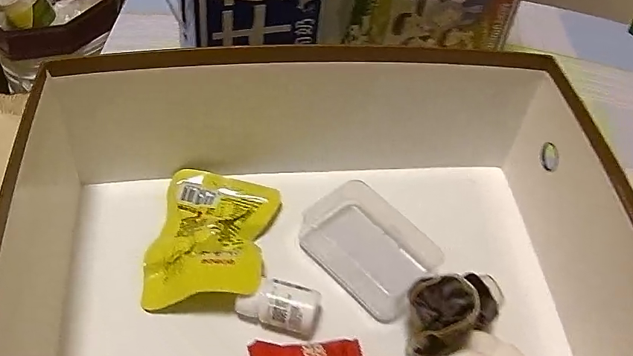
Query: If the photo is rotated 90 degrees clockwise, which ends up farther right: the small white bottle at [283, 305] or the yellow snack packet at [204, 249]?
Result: the yellow snack packet
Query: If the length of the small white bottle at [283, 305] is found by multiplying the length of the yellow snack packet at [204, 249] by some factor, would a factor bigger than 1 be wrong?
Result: yes
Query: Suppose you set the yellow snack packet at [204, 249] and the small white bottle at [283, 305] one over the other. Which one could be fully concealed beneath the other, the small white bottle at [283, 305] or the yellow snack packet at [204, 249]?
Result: the small white bottle
